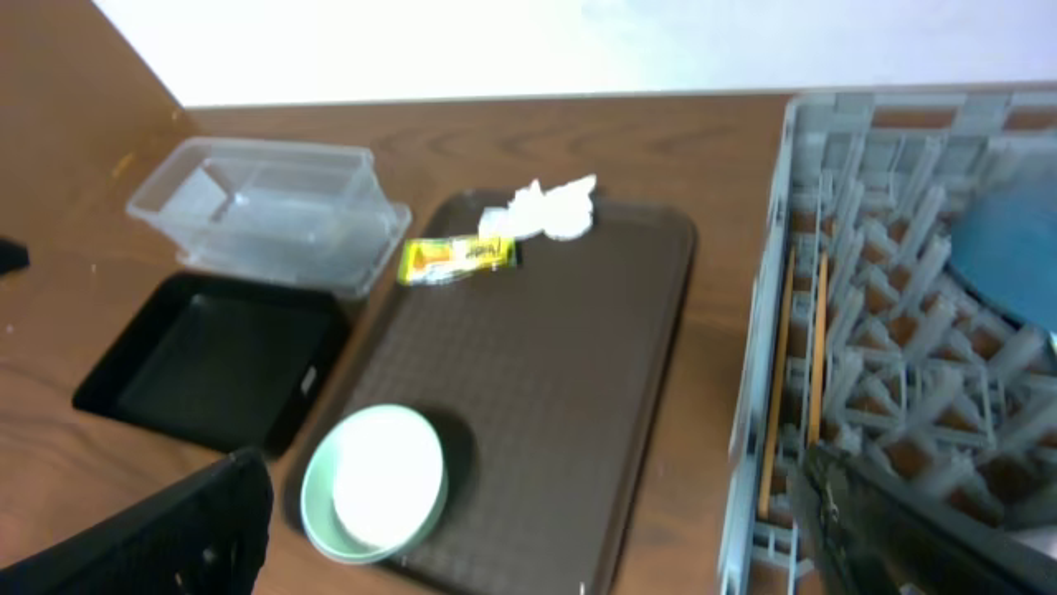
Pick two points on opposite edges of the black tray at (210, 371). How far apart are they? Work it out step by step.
Real size ≈ 19.2 cm
Edges: (188, 441), (236, 279)
Size in the image = √((236 - 188)² + (441 - 279)²) = 169 px
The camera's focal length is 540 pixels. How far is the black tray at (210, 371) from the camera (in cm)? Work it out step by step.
Depth = focal length · real size / size in the image = 540 · 19.2 / 169 = 61.3 cm
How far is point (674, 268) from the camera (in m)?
0.522
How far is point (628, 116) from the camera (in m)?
0.678
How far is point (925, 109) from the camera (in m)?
0.453
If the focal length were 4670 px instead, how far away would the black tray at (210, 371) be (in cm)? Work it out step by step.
Depth = focal length · real size / size in the image = 4670 · 19.2 / 169 = 530.6 cm
